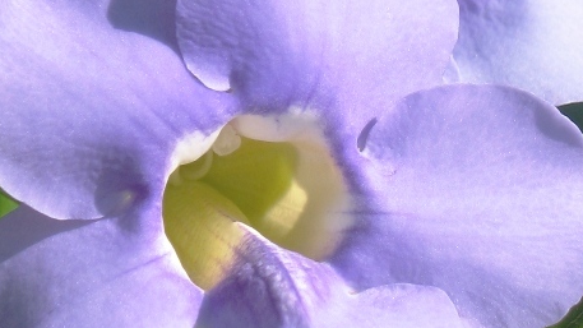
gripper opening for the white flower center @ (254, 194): 2.0 centimetres
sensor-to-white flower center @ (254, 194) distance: 21.7 centimetres
